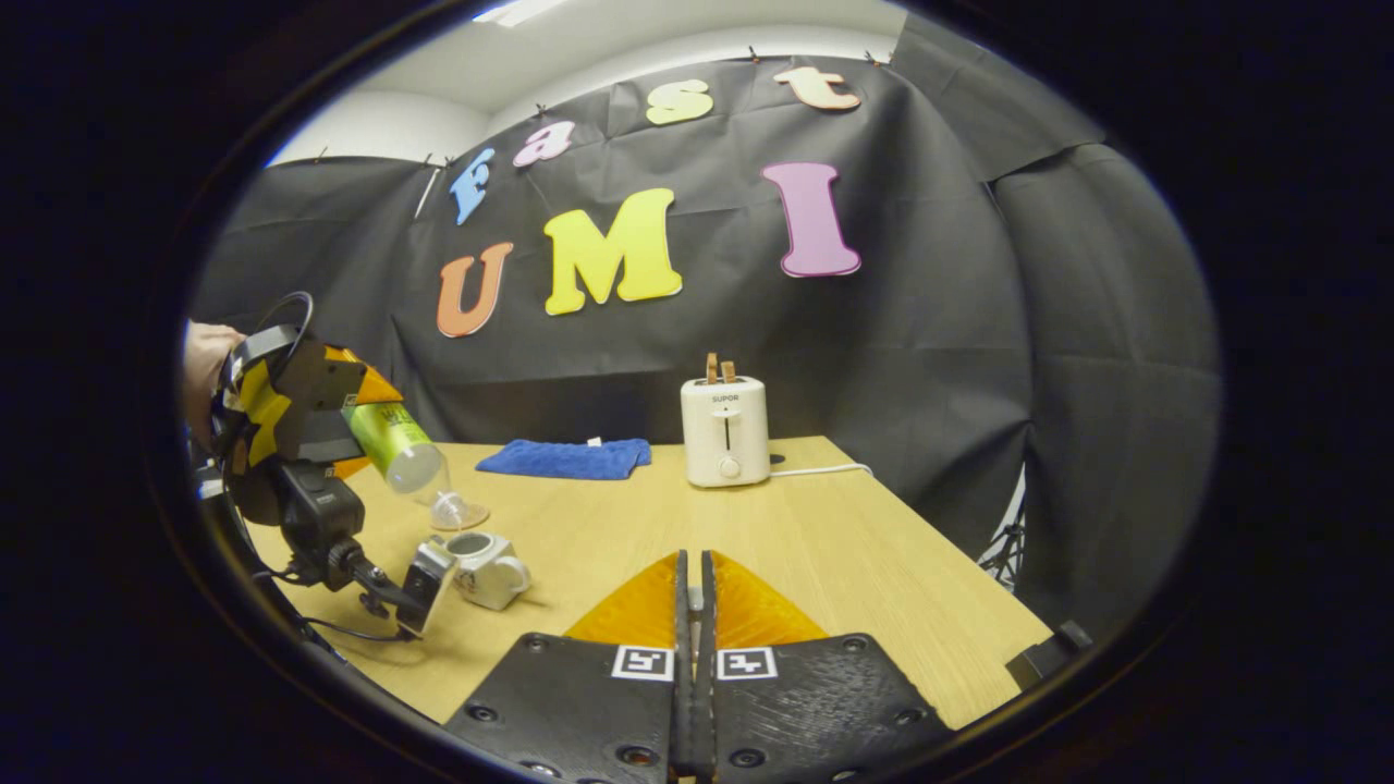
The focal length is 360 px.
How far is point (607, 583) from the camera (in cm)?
28.4
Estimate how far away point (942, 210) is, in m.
0.508
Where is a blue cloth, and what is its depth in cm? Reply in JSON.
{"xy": [563, 461], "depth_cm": 67.2}
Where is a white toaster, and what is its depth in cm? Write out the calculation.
Pixel: (723, 406)
Edge pixels: (684, 434), (766, 428)
Apparent size = √((766 − 684)² + (434 − 428)²) = 82 px
Real size ≈ 12.2 cm
Depth = focal length × real size / apparent size = 360 × 12.2 / 82 = 53.6 cm
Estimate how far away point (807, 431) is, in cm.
78.3
